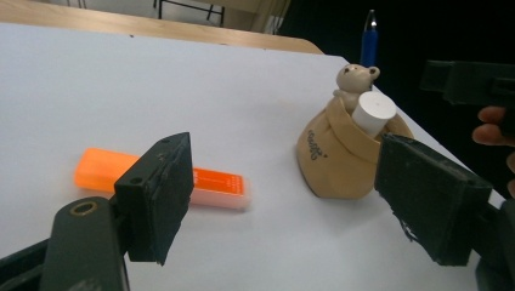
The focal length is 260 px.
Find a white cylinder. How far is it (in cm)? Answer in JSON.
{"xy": [375, 108], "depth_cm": 18.4}
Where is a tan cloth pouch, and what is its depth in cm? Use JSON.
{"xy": [337, 149], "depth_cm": 20.9}
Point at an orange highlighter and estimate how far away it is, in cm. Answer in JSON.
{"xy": [219, 190], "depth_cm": 18.7}
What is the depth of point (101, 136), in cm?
20.3
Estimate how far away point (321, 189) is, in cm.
23.0
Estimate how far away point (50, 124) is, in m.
0.194
